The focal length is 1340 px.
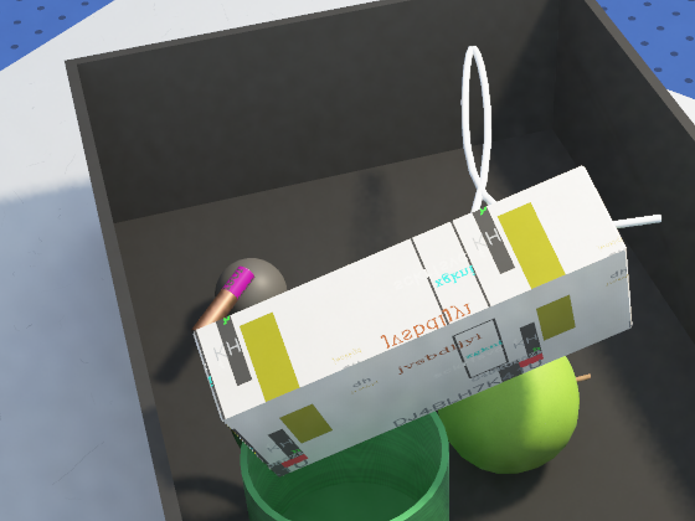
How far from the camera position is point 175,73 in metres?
0.767

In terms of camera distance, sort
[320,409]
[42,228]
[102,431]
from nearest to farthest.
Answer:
1. [320,409]
2. [102,431]
3. [42,228]

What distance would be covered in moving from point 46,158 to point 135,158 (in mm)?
110

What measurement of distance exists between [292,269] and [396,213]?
0.254 ft

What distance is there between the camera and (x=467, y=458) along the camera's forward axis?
0.645 metres

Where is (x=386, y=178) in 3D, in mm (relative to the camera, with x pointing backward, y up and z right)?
(-844, 52, 25)

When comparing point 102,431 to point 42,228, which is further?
point 42,228

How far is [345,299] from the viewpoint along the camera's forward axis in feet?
1.712

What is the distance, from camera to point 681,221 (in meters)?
0.704

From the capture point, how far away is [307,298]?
0.526m

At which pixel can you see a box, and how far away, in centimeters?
[420,324], 51.1 centimeters

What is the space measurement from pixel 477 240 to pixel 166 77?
306mm

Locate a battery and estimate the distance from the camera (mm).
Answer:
[226, 298], 711 mm

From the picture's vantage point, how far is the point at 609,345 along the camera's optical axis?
728mm

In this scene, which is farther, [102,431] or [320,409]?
[102,431]

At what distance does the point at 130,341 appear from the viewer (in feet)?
1.922

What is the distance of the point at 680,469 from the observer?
2.176 ft

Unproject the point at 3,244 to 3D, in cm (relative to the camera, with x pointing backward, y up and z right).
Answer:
(-82.1, 0.9, -20.8)

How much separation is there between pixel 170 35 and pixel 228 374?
20.23 inches
